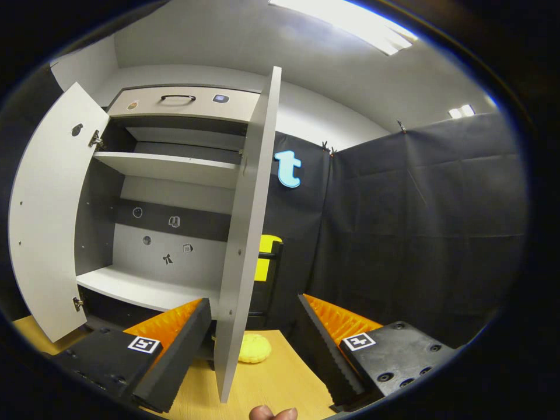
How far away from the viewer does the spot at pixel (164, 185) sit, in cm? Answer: 64.7cm
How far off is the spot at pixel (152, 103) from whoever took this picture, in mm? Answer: 383mm
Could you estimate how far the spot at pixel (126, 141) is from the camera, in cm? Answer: 50.1cm
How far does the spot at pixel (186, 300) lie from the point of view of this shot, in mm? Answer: 461mm
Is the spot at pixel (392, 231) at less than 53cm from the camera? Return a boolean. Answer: false
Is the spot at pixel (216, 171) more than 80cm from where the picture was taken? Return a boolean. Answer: false
